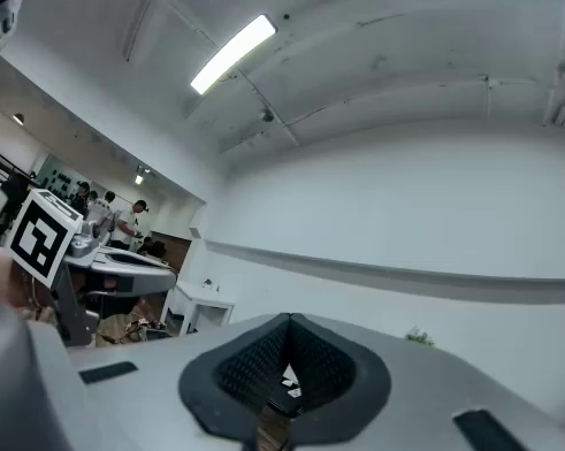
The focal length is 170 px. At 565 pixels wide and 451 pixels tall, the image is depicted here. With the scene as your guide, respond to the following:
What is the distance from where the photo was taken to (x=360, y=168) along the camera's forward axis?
1672 millimetres

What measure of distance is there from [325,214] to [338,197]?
225mm

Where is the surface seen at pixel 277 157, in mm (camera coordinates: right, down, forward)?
(-81, -1109, 2722)

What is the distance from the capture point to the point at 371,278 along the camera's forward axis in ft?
4.279

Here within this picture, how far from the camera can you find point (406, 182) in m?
1.302

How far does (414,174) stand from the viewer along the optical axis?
1.285 meters

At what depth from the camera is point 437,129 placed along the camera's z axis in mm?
1297

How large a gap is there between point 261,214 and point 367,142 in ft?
5.181

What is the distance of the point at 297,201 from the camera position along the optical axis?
1989 millimetres

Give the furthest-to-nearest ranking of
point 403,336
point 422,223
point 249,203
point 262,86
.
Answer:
point 249,203, point 262,86, point 422,223, point 403,336

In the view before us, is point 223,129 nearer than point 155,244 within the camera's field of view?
Yes

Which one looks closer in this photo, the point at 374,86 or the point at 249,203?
the point at 374,86

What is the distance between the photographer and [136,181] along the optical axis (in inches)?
179.79

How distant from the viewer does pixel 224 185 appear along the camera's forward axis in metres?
3.387

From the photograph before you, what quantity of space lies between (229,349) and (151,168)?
3.261 meters

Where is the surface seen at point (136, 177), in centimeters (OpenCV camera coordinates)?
(-464.0, -154.0, 458.4)

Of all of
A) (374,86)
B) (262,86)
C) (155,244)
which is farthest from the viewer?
(155,244)

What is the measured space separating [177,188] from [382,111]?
10.635 ft

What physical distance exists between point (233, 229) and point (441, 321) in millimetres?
2562

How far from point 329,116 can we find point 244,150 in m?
1.673

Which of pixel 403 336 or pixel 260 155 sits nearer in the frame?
pixel 403 336

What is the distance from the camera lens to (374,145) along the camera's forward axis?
66.96 inches

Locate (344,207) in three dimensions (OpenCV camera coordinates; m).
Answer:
(0.586, -0.172, 1.577)
